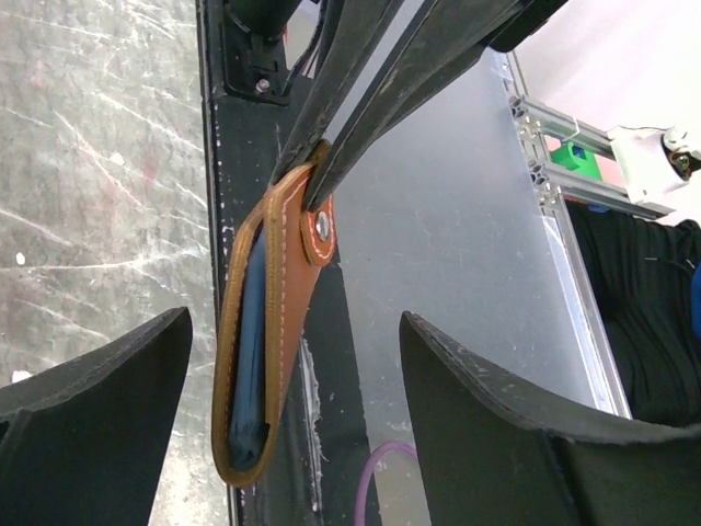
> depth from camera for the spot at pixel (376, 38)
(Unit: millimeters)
Seen from the camera, the spot at pixel (376, 38) lies at a depth of 105 millimeters.
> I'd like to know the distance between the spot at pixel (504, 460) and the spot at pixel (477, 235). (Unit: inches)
The vector from the spot at pixel (504, 460) to the spot at pixel (477, 235) has a length of 21.7 inches.
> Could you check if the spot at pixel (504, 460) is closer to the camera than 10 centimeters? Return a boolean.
True
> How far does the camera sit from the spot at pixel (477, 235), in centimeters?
From where the picture was taken, the spot at pixel (477, 235) is about 60.4 centimeters away.
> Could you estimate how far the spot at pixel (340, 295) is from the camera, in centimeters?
The camera sees the spot at pixel (340, 295) at a depth of 44.0 centimeters.
